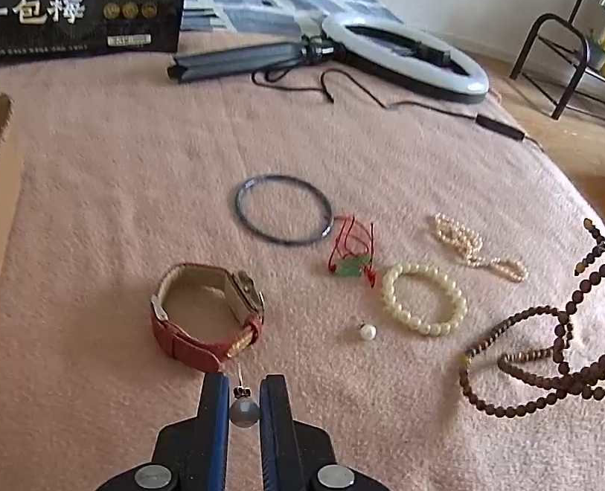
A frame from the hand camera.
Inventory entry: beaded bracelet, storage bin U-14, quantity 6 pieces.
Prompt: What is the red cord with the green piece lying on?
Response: It is lying on the pink blanket.

Prompt: So is the blanket located at [450, 459] further from the camera than 4 inches, would you say?
Response: yes

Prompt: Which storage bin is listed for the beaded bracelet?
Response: Bin U-14

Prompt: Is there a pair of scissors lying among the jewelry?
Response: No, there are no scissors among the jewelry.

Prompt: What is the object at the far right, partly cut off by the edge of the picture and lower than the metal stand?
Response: It is a long string of dark brown beads.

